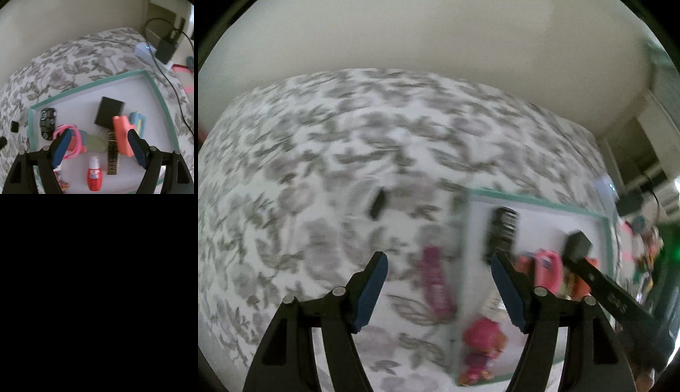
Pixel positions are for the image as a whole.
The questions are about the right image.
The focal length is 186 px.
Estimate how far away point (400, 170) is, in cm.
23.5
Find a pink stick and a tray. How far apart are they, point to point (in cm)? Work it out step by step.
Pink stick: at (437, 280), depth ≈ 19.0 cm
Tray: at (535, 204), depth ≈ 22.6 cm
Difference across the image ≈ 15.7 cm
Depth difference = 22.6 - 19.0 = 3.6 cm
Total distance = √(difference across the image² + depth difference²) = √(15.7² + 3.6²) = 16.1 cm
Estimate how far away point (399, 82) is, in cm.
30.4
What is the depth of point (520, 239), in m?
0.225
